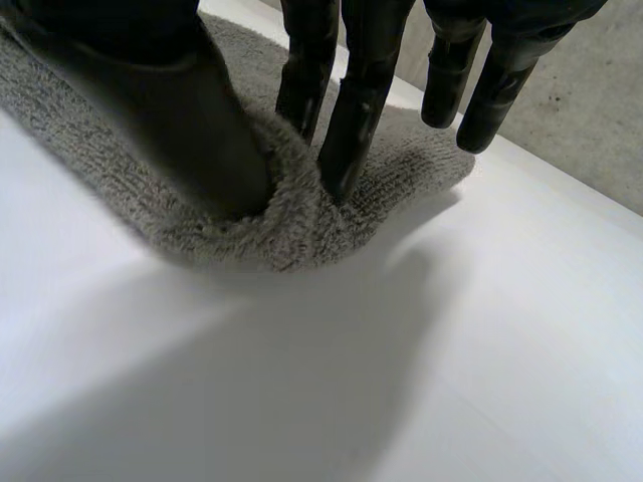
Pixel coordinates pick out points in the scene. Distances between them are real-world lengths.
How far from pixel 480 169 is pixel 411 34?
0.336m

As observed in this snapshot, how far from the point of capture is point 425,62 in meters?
0.643

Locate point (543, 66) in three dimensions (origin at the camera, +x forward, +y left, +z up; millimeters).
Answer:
(548, -315, 239)

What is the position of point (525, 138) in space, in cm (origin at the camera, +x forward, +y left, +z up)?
(58.4, -30.9, 14.8)

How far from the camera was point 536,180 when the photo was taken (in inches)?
18.53

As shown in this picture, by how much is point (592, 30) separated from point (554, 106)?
98mm

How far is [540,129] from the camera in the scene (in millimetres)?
570

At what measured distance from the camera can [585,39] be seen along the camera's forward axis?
1.687 ft

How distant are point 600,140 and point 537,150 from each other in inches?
3.02

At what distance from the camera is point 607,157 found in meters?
0.532

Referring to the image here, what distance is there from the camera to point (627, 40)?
491 millimetres

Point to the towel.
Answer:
[302, 226]

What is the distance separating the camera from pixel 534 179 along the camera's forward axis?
18.59 inches

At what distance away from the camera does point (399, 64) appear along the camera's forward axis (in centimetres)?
66.7
